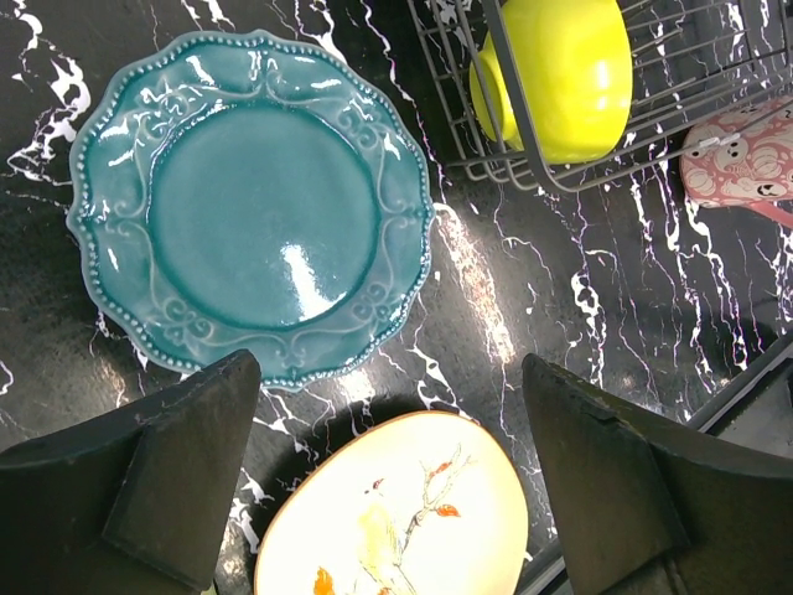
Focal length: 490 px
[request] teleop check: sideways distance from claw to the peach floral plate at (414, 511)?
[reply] 1.3 centimeters right
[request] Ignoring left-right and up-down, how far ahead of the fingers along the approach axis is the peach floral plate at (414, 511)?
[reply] 2.7 centimeters
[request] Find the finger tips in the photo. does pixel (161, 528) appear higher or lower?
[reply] lower
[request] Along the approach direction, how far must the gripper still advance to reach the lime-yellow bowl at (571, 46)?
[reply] 17.7 centimeters
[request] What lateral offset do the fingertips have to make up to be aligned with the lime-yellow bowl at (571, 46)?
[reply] 8.9 centimeters right
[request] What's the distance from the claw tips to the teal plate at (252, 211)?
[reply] 17.8 centimeters
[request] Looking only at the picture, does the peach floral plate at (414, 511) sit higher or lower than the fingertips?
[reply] lower
